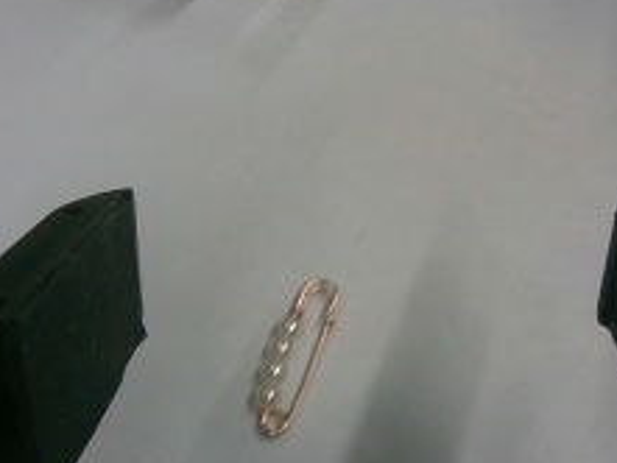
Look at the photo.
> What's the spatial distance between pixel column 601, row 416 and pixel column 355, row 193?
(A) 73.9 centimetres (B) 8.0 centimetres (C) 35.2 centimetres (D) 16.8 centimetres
B
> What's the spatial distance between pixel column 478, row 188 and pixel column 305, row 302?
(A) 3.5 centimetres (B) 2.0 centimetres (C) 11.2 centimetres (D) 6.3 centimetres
D
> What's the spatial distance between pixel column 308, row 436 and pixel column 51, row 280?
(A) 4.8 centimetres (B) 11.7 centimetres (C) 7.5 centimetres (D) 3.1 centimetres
C
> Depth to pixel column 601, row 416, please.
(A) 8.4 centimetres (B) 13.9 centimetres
B
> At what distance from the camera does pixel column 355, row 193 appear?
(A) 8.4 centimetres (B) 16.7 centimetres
B
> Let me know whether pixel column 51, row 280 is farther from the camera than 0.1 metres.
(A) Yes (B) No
B
